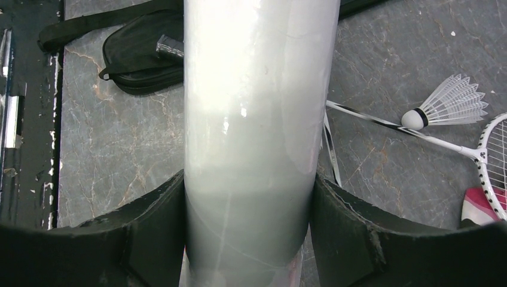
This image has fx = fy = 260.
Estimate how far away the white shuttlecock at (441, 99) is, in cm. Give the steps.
Physical span ~ 5.1 cm
Endpoints: (440, 83), (445, 124)
Span in pixels = sqrt((445 - 440)**2 + (124 - 83)**2) = 41 px
Distance = focal length * physical span / span in pixels = 260 * 5.1 / 41 = 32.3 cm
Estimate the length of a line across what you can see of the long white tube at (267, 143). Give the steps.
Physical span ~ 5.6 cm
Endpoints: (185, 143), (318, 143)
Span in pixels = 318 - 185 = 133 px
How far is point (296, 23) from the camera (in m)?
0.09
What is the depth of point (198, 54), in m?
0.09
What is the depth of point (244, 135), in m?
0.09
